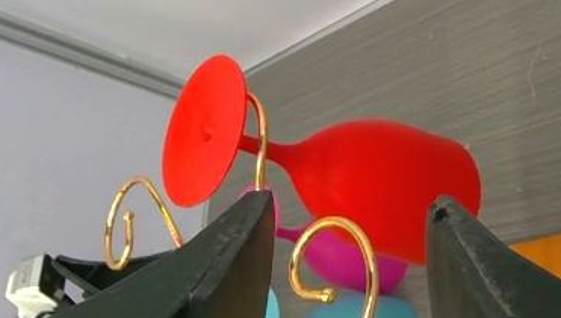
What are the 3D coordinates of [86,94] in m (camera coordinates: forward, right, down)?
(0.992, -0.279, -0.095)

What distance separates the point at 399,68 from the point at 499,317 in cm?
67.3

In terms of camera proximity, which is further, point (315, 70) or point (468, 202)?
point (315, 70)

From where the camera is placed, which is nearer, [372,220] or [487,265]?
[487,265]

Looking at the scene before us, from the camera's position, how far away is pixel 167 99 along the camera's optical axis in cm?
107.2

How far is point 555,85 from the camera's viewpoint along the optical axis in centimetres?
55.8

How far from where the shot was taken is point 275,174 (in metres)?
0.86

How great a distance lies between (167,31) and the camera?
0.93m

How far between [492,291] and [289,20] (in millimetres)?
810

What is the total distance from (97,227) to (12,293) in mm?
358

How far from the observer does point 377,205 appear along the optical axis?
0.35m

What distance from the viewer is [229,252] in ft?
0.35

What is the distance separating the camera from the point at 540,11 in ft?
1.94

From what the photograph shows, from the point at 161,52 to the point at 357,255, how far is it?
51.1 centimetres

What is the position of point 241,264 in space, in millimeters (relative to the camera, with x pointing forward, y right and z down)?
(107, -6, 17)

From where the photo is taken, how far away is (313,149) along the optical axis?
1.172 ft

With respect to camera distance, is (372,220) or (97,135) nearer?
(372,220)
